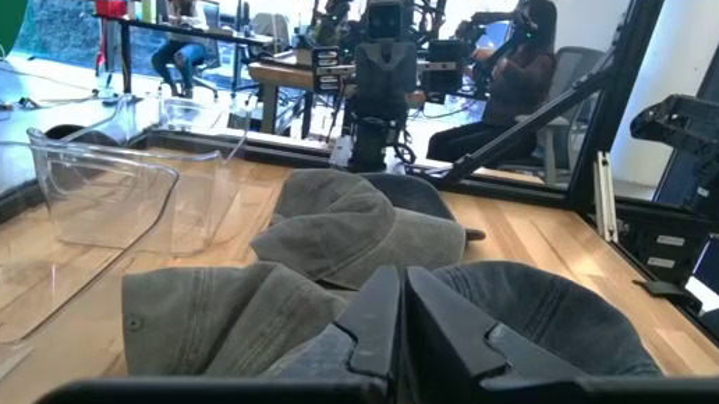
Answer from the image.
estimated depth of the spot at pixel (450, 55) - 57 cm
less depth (the spot at pixel (716, 85) vs the spot at pixel (95, 34)) - the spot at pixel (716, 85)
the spot at pixel (266, 21) vs the spot at pixel (432, 85) nearer camera - the spot at pixel (432, 85)
the spot at pixel (432, 85) to the spot at pixel (266, 21) straight line - 416 cm
